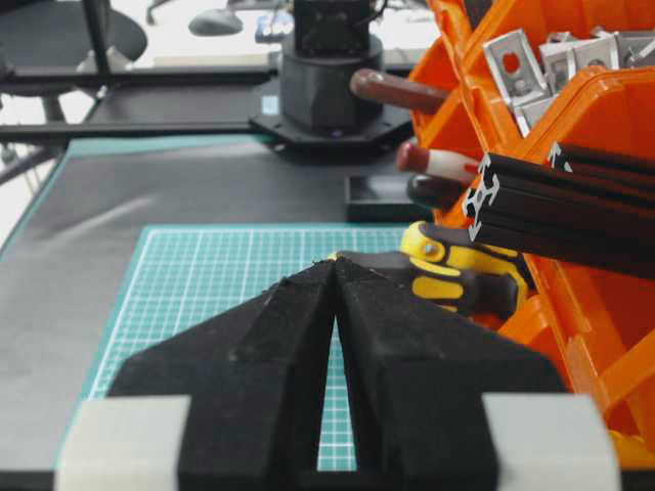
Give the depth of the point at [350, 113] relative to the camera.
About 0.74 m
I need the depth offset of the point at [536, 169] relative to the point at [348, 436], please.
About -0.25 m
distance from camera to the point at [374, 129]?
About 0.75 m
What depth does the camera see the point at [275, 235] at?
About 0.62 m
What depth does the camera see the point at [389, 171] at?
About 0.71 m
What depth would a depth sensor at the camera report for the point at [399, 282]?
About 0.30 m
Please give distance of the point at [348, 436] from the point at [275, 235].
About 0.24 m
